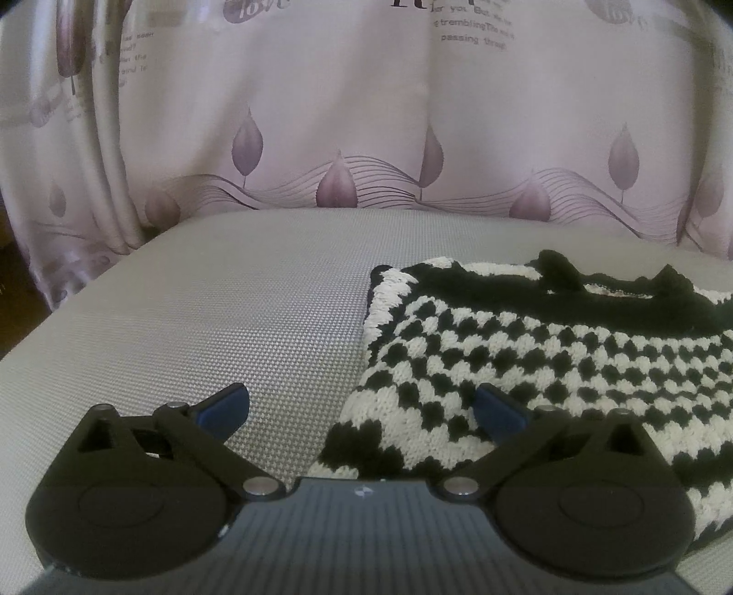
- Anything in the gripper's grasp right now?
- No, the jaws are open and empty
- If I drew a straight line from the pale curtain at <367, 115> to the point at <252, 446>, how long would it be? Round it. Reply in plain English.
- Close to 38 centimeters.
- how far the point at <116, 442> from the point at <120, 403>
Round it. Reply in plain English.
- roughly 14 centimeters
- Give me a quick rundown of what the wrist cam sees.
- A black and white knitted item lies on the right side of a light grey woven-textured surface. Behind it hangs a pale curtain printed with purple leaf shapes, wavy lines and some text. The gripper's two dark fingers with blue pads are in the foreground.
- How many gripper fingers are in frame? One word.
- Two
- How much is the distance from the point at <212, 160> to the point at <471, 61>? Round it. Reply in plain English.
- Around 38 centimeters.
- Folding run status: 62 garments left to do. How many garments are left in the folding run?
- 62 garments
